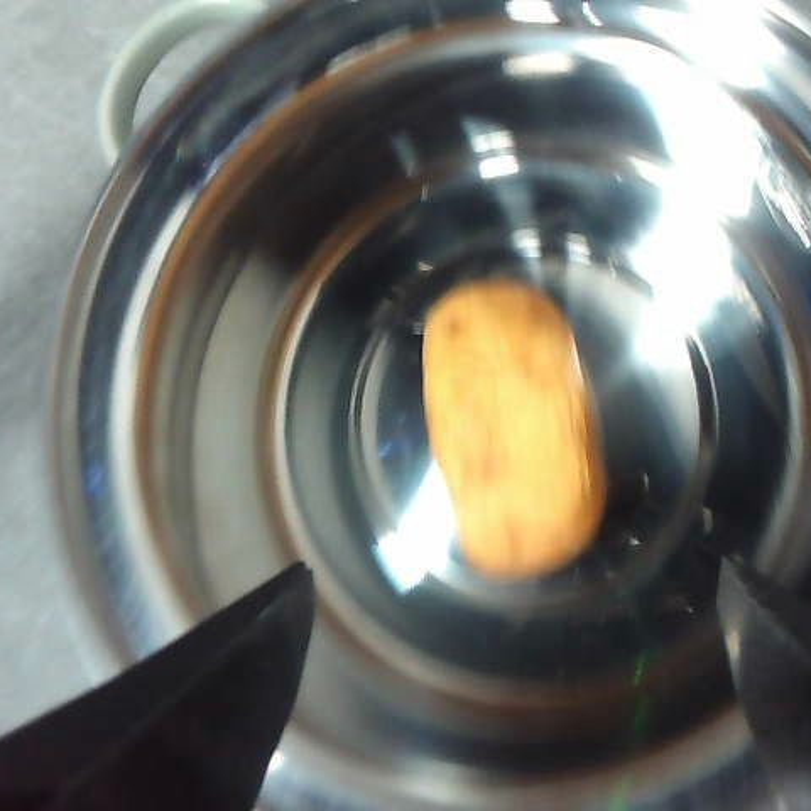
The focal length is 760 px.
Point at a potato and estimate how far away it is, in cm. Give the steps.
Position in the image: (509, 409)
Endpoints: (483, 279), (540, 574)
Size in pixels = √((540 - 483)² + (574 - 279)²) = 300 px
Real size ≈ 9.3 cm
Distance = focal length × real size / size in pixels = 760 × 9.3 / 300 = 23.6 cm
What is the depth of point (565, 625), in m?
0.254
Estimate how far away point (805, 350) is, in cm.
22.3
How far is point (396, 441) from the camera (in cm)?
29.1
